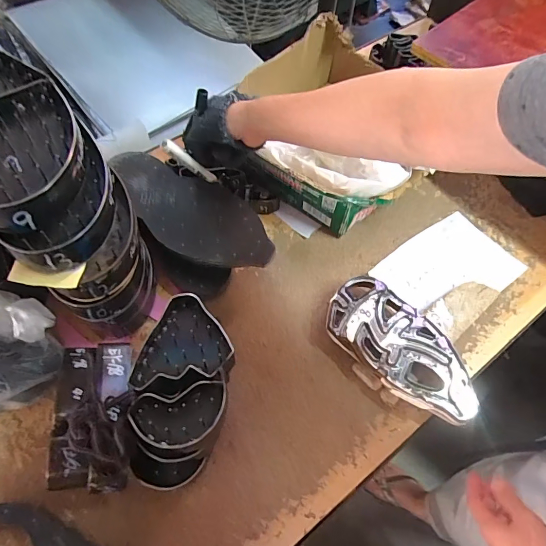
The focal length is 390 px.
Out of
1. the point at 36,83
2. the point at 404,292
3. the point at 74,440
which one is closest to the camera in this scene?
the point at 74,440

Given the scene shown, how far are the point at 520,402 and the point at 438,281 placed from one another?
3.289 feet

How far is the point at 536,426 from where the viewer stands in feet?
4.112

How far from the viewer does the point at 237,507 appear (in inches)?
16.86

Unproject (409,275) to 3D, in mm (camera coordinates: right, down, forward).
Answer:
(202, 3, 575)

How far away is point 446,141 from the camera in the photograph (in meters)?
0.307

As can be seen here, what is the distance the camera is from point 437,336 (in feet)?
1.609

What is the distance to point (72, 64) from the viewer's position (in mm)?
1364

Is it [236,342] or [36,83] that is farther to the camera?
[236,342]

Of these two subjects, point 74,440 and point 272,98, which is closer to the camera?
point 74,440

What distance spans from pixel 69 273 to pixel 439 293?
0.479 metres

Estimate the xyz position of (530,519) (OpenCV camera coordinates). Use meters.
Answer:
(0.245, 0.235, 0.367)

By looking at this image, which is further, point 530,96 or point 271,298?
point 271,298

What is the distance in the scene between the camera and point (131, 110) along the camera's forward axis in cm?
148.3

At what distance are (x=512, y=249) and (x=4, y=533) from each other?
0.757 meters

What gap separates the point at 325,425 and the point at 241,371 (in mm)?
123

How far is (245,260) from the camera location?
1.645 ft

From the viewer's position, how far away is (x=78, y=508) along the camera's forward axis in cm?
41.4

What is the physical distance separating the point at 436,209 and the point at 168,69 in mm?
1227

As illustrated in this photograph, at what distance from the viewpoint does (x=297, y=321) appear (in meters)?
0.535

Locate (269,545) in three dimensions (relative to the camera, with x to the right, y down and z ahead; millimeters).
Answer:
(-4, 292, 413)

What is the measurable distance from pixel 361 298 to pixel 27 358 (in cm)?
42.4

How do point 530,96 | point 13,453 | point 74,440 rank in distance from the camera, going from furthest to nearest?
1. point 13,453
2. point 74,440
3. point 530,96
